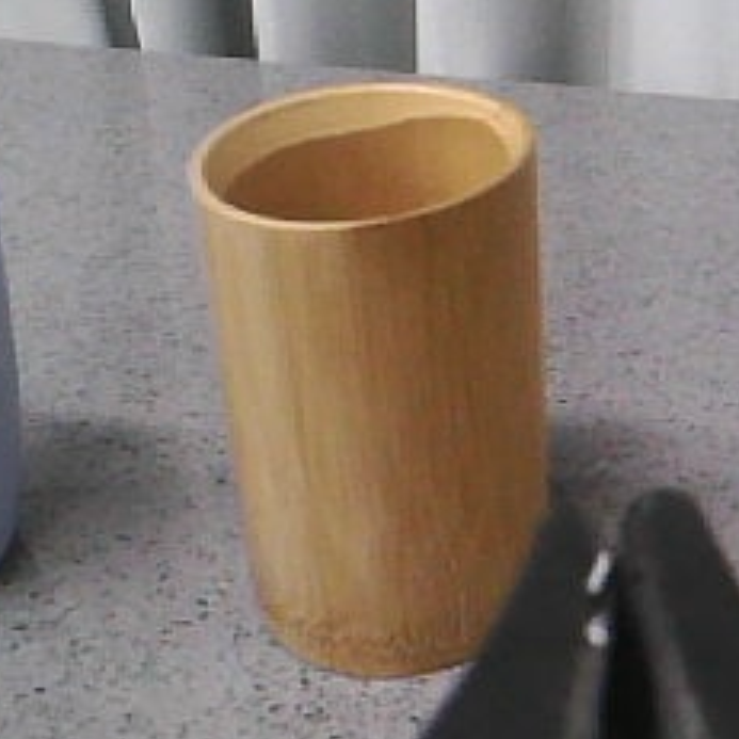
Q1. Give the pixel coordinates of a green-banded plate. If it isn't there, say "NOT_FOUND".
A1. NOT_FOUND

Q2. Tell me the distance from the camera to the bamboo holder at pixel (379,375). If it isn't there, say "NOT_FOUND".
A2. Its depth is about 350 millimetres.

